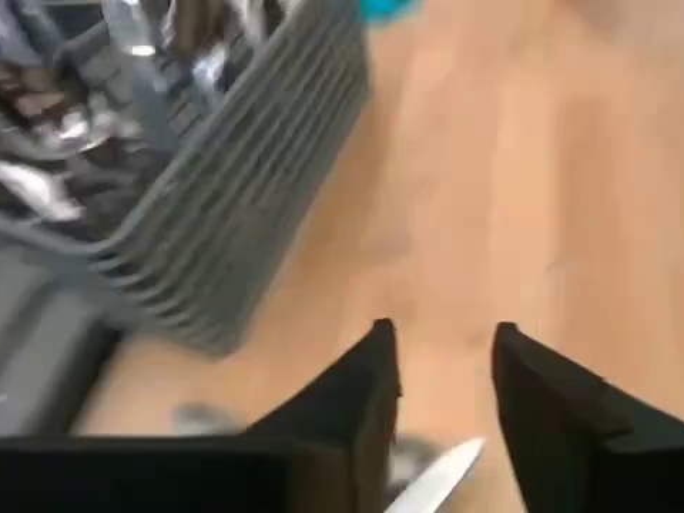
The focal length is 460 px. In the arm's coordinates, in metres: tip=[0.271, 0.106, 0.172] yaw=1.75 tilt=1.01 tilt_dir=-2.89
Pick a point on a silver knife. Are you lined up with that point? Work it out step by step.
Silver knife: pixel (449, 478)
Spot straight below the gripper: (467, 493)
Error right in the image ≈ -0.007 m
Error up in the image ≈ -0.002 m
Image right, in the arm's axes = (cos(yaw), sin(yaw)) = (cos(1.75), sin(1.75)) = (-0.178, 0.984)
Image up, in the arm's axes = (-sin(yaw), cos(yaw)) = (-0.984, -0.178)
Move = error right × image right + error up × image up = -0.007 × (-0.178, 0.984) + (-0.002) × (-0.984, -0.178) = (0.003, -0.007) m
New position = tip + move = (0.271, 0.106) + (0.003, -0.007) = (0.274, 0.099) m
Distance to move = √(0.003² + (-0.007)²) = 0.008 m
Lined up (within 0.02 m)? 0.008 < 0.02, so yes
